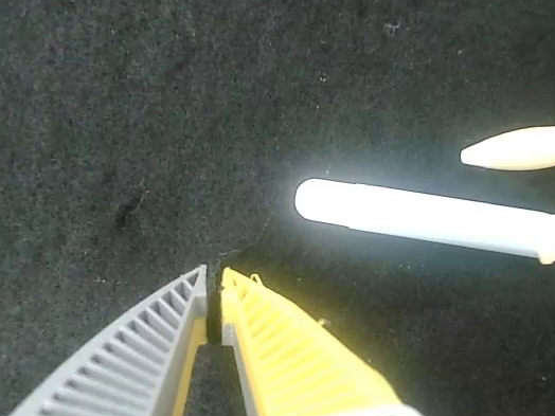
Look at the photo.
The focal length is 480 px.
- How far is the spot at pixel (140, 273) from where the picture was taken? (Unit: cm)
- It's 14.4cm away.
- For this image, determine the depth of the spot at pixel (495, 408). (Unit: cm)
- Estimated at 13.7cm.
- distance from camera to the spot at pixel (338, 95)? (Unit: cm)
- Its depth is about 14.4cm.
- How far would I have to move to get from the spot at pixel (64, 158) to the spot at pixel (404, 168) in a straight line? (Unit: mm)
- roughly 103mm
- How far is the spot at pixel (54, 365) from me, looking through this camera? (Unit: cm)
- About 14.4cm.
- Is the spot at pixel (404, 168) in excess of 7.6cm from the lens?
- yes
